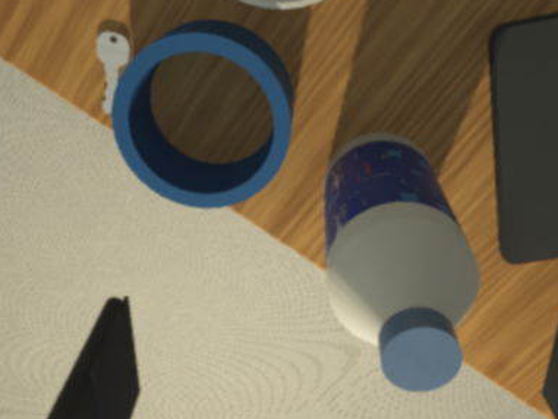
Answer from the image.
Q1. between the spot at pixel column 128, row 289 and the key near column 112, row 60 which is further from camera
a. the key near column 112, row 60 b. the spot at pixel column 128, row 289
A1. b. the spot at pixel column 128, row 289

Q2. between the spot at pixel column 343, row 284 and the spot at pixel column 292, row 387 which is further from camera
a. the spot at pixel column 292, row 387 b. the spot at pixel column 343, row 284
A2. a. the spot at pixel column 292, row 387

Q3. between the spot at pixel column 15, row 339 and the spot at pixel column 375, row 230 which is further from camera
a. the spot at pixel column 375, row 230 b. the spot at pixel column 15, row 339
A3. b. the spot at pixel column 15, row 339

Q4. between the bottle near column 397, row 260 and the spot at pixel column 21, row 364 which is further from camera
a. the spot at pixel column 21, row 364 b. the bottle near column 397, row 260
A4. a. the spot at pixel column 21, row 364

Q5. How far away from the viewer does the spot at pixel column 397, row 238 sit?
a. 16.2 in b. 9.9 in
A5. b. 9.9 in

Q6. I need the actual distance from the spot at pixel column 375, row 230 to the key near column 112, row 60, not the on-screen one.
a. 16.1 in b. 7.5 in c. 3.5 in
A6. b. 7.5 in

